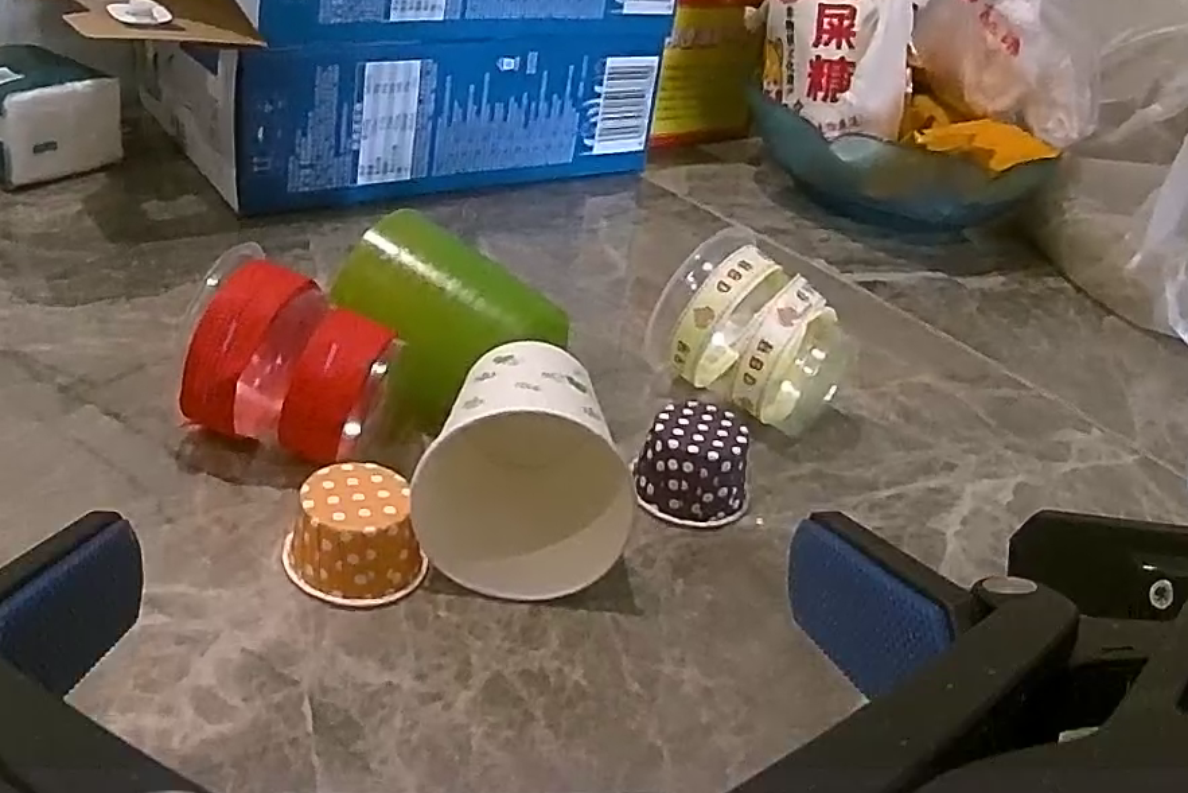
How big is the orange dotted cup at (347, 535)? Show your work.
Actual size ≈ 4.8 cm
Endpoints: (332, 464), (364, 608)
Size in the image = √((364 − 332)² + (608 − 464)²) = 148 px
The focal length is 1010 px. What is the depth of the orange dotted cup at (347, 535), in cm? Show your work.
Depth = focal length × actual size ÷ size in the image = 1010 × 4.8 ÷ 148 = 32.8 cm
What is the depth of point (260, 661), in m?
0.284
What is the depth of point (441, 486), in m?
0.305
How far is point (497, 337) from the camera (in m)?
0.381
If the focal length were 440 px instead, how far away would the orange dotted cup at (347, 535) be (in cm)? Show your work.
Depth = focal length × actual size ÷ size in the image = 440 × 4.8 ÷ 148 = 14.3 cm
